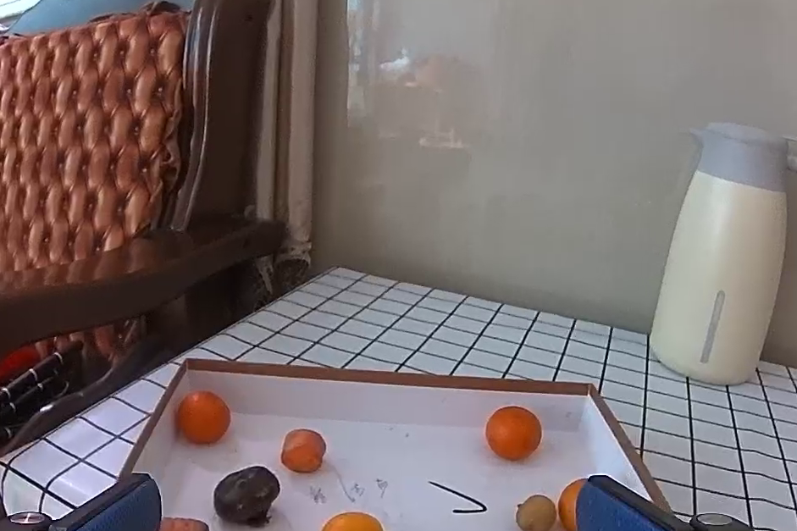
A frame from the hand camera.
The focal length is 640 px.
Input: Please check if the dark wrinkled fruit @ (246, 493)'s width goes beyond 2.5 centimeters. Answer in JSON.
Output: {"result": true}
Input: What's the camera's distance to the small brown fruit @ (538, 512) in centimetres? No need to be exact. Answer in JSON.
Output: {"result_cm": 38}
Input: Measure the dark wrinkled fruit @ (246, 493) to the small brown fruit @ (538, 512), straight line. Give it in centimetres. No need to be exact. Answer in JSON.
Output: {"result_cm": 18}
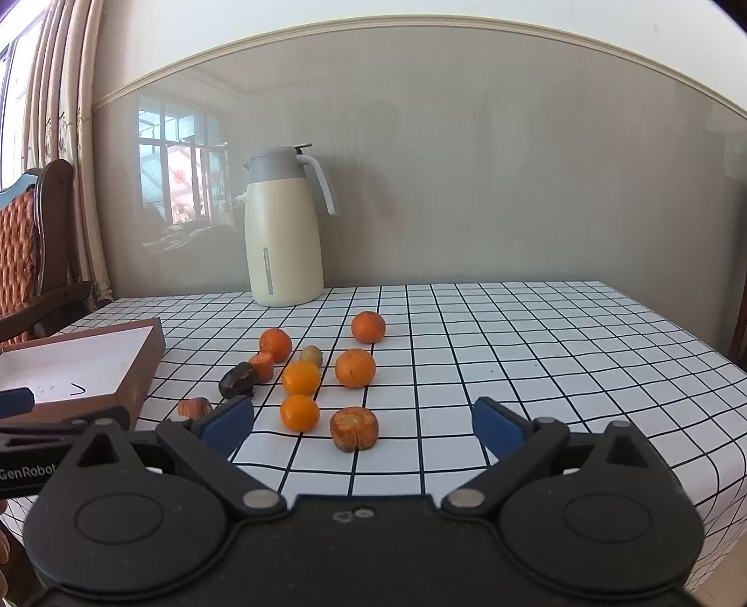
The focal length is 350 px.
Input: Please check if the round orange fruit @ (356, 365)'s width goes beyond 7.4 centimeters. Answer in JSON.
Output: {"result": false}
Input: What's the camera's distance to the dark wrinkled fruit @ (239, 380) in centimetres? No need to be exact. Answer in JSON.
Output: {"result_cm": 30}
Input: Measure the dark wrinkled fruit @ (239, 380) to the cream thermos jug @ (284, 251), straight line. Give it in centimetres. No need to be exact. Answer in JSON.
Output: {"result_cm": 29}
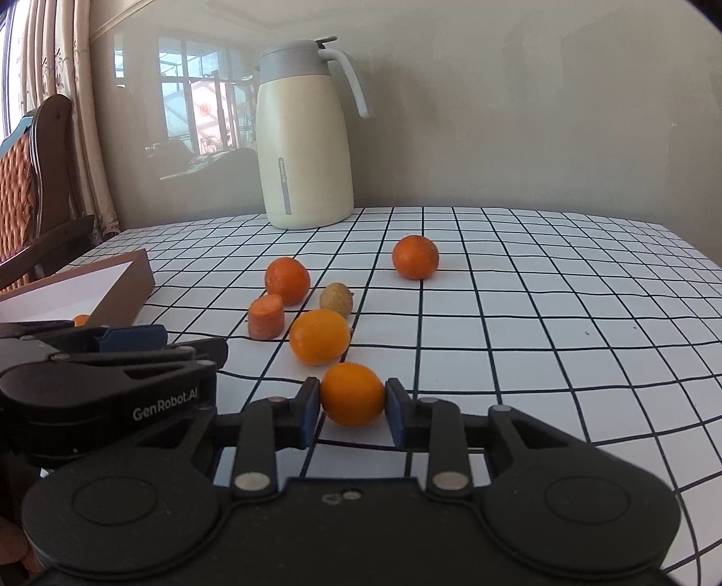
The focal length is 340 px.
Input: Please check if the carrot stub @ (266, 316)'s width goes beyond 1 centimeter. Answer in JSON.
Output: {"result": true}
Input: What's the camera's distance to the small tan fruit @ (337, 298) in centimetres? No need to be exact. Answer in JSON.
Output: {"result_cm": 24}
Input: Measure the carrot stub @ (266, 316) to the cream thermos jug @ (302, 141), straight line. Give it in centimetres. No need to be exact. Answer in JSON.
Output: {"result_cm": 27}
